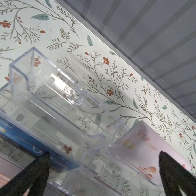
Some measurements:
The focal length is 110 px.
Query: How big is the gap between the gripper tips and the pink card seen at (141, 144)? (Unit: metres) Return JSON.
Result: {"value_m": 0.045}
